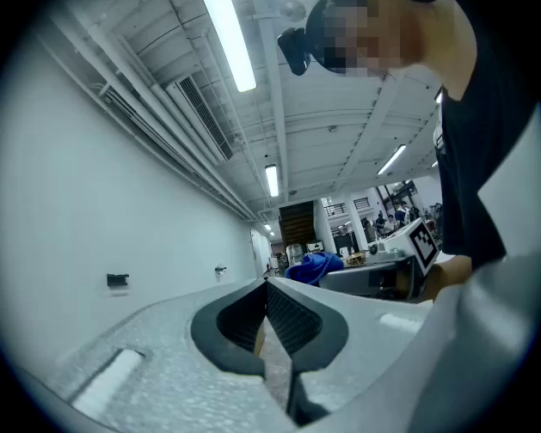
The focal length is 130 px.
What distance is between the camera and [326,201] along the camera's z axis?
442.3 cm

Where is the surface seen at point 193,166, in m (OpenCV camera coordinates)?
(-1.110, -0.734, 1.654)

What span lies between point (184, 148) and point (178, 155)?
20.9cm

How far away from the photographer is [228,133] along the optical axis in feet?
5.481

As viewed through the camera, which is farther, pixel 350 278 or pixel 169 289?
pixel 169 289

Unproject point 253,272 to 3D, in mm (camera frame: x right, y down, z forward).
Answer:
(-582, 1936, 4234)

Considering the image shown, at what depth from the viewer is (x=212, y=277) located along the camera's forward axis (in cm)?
201.1

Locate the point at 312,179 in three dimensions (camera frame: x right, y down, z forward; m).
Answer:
(1.181, -1.023, 3.484)

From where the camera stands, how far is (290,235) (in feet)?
16.008

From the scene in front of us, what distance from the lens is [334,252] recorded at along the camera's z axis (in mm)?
3711

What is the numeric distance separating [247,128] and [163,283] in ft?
7.460

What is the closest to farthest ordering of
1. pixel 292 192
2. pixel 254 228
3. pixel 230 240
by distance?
1. pixel 230 240
2. pixel 292 192
3. pixel 254 228

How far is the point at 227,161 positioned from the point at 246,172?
0.503 metres

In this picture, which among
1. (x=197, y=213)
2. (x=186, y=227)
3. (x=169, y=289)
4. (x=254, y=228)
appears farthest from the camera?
(x=254, y=228)

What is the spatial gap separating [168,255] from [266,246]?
375.8 centimetres

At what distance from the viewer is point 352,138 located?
6.970ft

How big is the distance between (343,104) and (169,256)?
3128 mm

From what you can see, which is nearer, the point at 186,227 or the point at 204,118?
the point at 204,118

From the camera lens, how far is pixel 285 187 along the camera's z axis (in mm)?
3198

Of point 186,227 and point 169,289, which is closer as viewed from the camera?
point 169,289

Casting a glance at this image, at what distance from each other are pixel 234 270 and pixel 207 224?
132.8cm

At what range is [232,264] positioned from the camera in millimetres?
2933

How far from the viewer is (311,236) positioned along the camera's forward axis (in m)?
4.900
